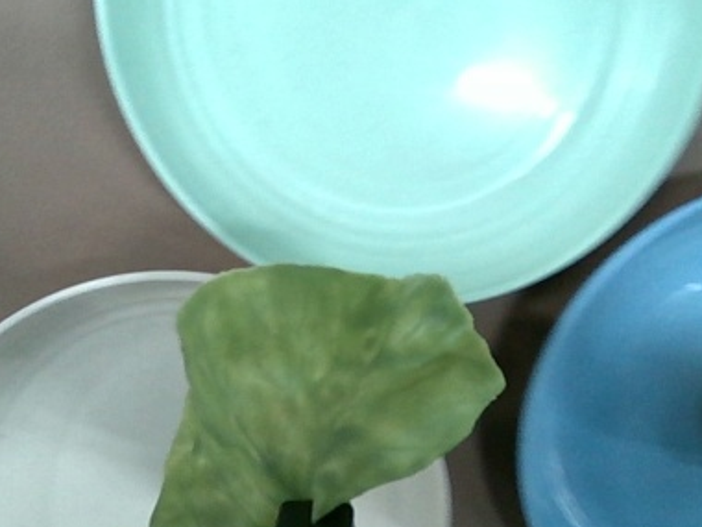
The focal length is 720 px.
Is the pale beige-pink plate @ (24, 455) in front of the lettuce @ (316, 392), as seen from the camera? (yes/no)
no
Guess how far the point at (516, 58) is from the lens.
24.7 cm
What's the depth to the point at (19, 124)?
24.8 cm
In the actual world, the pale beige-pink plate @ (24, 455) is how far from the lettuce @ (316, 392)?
16.5 cm
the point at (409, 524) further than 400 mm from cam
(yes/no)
no
